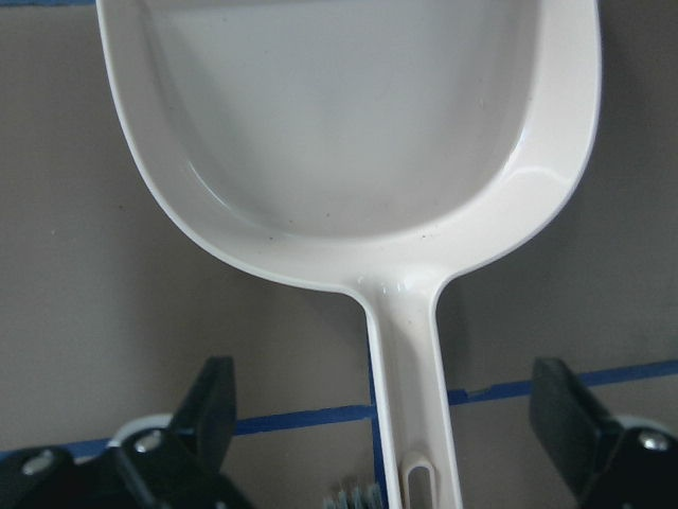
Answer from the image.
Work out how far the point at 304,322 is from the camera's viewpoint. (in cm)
Close to 27.6 cm.
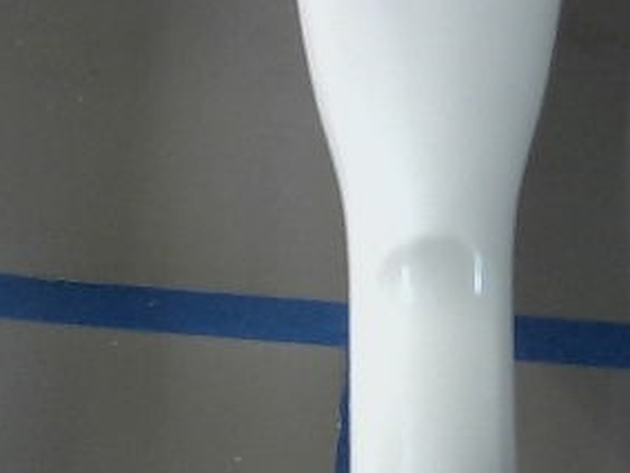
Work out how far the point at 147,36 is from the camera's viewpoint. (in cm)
Close to 20.5 cm.
